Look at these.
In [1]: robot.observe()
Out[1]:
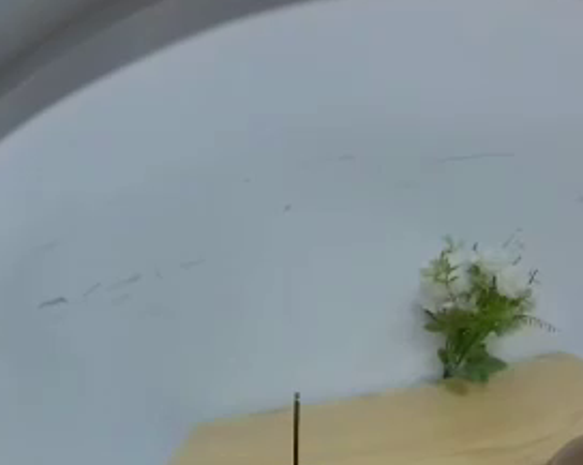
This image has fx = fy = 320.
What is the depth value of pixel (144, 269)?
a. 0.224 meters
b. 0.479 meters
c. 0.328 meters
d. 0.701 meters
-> b
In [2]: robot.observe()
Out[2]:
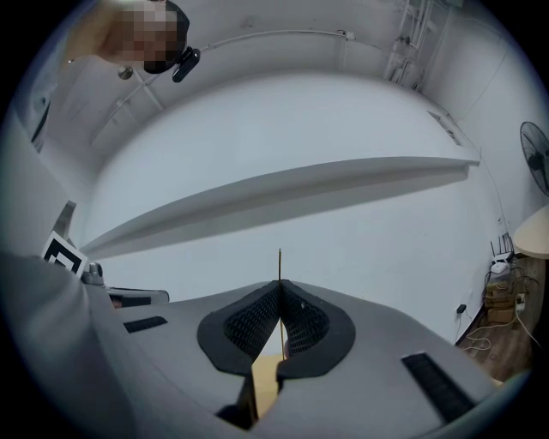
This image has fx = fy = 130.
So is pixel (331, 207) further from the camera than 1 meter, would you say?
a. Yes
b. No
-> b
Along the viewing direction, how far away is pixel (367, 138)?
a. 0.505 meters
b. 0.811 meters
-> a
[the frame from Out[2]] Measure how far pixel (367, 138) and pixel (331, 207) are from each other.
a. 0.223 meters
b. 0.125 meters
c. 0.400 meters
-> c
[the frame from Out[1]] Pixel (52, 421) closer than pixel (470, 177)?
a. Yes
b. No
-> b
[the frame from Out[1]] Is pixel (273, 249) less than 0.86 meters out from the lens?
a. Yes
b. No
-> a
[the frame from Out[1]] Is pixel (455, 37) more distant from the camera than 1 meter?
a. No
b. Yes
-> a
